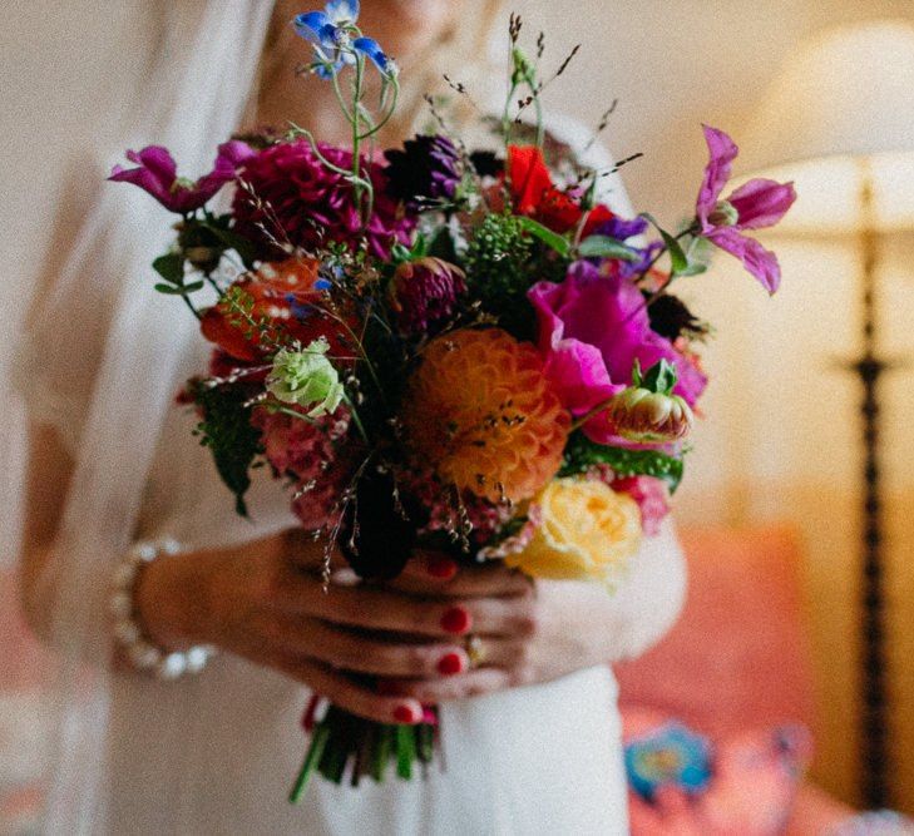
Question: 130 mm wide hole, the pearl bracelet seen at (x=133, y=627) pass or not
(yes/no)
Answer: Yes.

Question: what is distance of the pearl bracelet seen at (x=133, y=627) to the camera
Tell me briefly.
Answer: The distance between the lens and the pearl bracelet seen at (x=133, y=627) is 729 mm.

